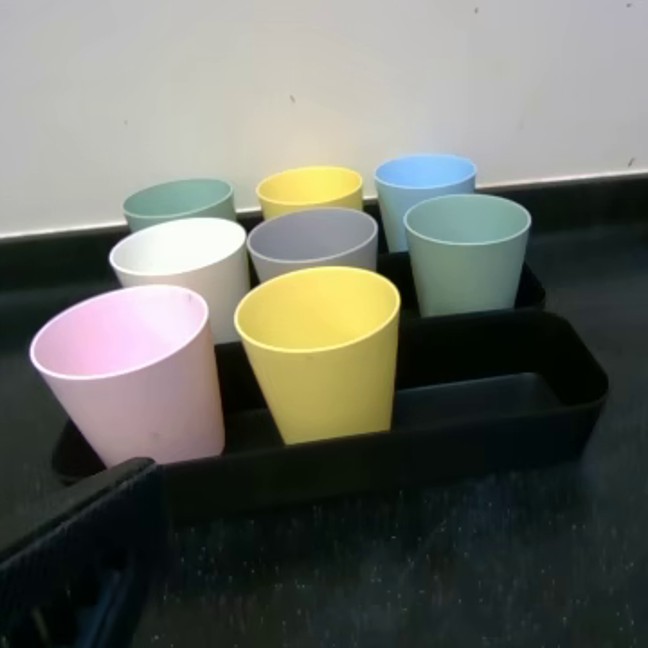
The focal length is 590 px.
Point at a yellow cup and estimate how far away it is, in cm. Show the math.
Location: (315, 317)
Edges: (311, 268), (336, 435)
Apparent span = √((336 − 311)² + (435 − 268)²) = 169 px
Actual span ≈ 8.1 cm
Depth = focal length × actual span ÷ apparent span = 590 × 8.1 ÷ 169 = 28.3 cm
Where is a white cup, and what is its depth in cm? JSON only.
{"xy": [184, 252], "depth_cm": 35.5}
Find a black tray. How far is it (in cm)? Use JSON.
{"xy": [501, 380], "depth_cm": 34.5}
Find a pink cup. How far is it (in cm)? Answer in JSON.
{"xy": [125, 350], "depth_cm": 28.5}
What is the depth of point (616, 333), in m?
0.382
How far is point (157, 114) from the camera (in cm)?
41.8
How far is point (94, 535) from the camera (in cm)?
8.6
